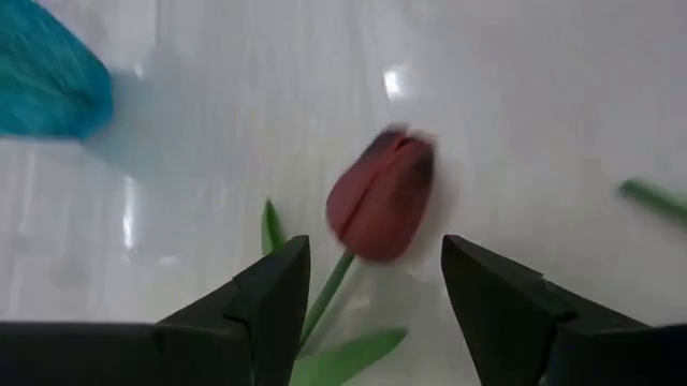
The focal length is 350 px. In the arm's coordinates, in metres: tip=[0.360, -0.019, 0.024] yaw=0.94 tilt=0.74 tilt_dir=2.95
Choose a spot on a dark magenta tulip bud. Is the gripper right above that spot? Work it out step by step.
Dark magenta tulip bud: at (378, 198)
Going straight down, the gripper lands at: (389, 261)
Offset right in the image ≈ 0.001 m
Offset up in the image ≈ 0.018 m
Image right, in the arm's axes = (cos(yaw), sin(yaw)) = (cos(0.94), sin(0.94)) = (0.590, 0.808)
Image up, in the arm's axes = (-sin(yaw), cos(yaw)) = (-0.808, 0.590)
Move = offset right × image right + offset up × image up = 0.001 × (0.590, 0.808) + 0.018 × (-0.808, 0.590) = (-0.014, 0.011) m
New position = tip + move = (0.360, -0.019) + (-0.014, 0.011) = (0.346, -0.008) m
Distance to move = √((-0.014)² + 0.011²) = 0.018 m
Lined up (within 0.02 m)? 0.018 < 0.02, so yes
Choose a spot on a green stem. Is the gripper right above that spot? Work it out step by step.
Green stem: at (313, 315)
Going straight down, the gripper lands at: (389, 261)
Offset right in the image ≈ -0.038 m
Offset up in the image ≈ -0.019 m
Image right, in the arm's axes = (cos(yaw), sin(yaw)) = (cos(0.94), sin(0.94)) = (0.590, 0.808)
Image up, in the arm's axes = (-sin(yaw), cos(yaw)) = (-0.808, 0.590)
Move = offset right × image right + offset up × image up = -0.038 × (0.590, 0.808) + (-0.019) × (-0.808, 0.590) = (-0.007, -0.042) m
New position = tip + move = (0.360, -0.019) + (-0.007, -0.042) = (0.353, -0.061) m
Distance to move = √((-0.007)² + (-0.042)²) = 0.043 m
Lined up (within 0.02 m)? 0.043 ≥ 0.02, so no
